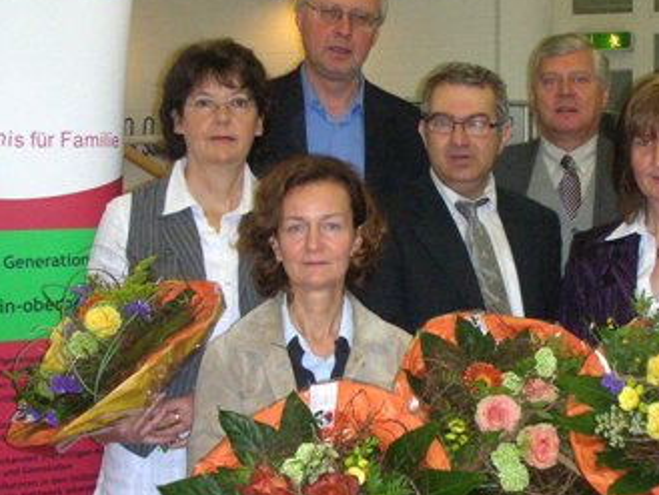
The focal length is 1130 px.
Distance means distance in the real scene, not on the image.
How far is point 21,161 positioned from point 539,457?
4.72ft

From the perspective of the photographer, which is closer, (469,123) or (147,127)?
(469,123)

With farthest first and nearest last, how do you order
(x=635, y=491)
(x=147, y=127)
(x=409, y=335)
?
(x=147, y=127) > (x=409, y=335) > (x=635, y=491)

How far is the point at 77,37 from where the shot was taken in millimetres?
2748

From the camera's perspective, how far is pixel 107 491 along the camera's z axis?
2442 mm

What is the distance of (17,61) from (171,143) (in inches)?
16.3

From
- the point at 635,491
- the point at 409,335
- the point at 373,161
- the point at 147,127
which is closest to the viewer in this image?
the point at 635,491

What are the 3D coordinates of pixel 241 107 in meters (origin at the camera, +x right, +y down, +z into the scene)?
(-0.19, -0.31, 2.54)

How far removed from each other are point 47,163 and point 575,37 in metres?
1.69

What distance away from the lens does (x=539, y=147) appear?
11.5 feet

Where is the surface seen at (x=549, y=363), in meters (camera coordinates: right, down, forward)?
(0.40, 0.21, 2.04)

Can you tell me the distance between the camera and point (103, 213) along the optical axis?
2.73 meters

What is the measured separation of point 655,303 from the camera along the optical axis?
2399 mm

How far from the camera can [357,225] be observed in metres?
2.33

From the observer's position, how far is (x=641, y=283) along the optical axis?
2.44 m

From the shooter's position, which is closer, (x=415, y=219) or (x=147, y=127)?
(x=415, y=219)

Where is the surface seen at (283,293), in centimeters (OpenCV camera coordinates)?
(-9, 9, 231)

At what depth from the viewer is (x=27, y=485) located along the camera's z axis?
2679 mm

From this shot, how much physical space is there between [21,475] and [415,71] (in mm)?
4825

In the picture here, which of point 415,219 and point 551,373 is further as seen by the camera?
point 415,219

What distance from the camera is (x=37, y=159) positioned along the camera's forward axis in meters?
2.71

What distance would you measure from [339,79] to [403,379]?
4.10 feet

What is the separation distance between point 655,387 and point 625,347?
102 mm
